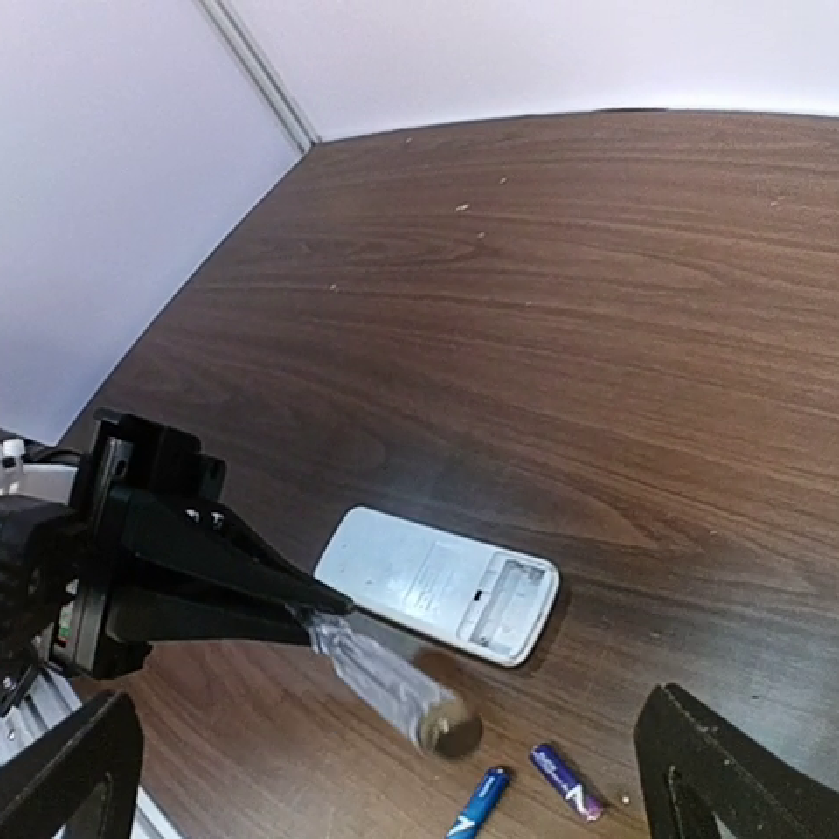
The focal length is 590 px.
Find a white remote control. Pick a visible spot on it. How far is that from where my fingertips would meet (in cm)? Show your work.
Where the fingertips would meet: pixel (390, 733), depth: about 9.2 cm
White remote control: pixel (425, 574), depth: about 29.5 cm
Ahead = object depth - fingertip depth = 29.5 - 9.2 = 20.3 cm
Right of the fingertips: about 2.1 cm
Down from the fingertips: about 2.6 cm
Distance = sqrt(ahead^2 + right^2 + down^2) = sqrt(20.3^2 + 2.1^2 + 2.6^2) = 20.6 cm
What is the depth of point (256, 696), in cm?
31.4
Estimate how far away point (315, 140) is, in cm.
85.2
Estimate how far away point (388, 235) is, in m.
0.547
